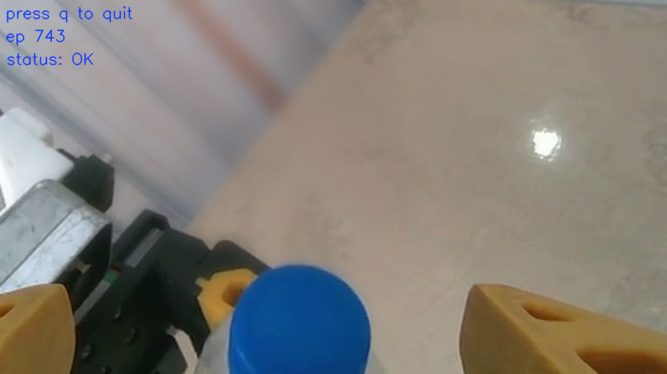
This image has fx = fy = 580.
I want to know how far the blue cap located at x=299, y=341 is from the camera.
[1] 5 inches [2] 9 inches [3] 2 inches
1

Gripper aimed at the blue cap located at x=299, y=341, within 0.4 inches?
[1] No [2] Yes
1

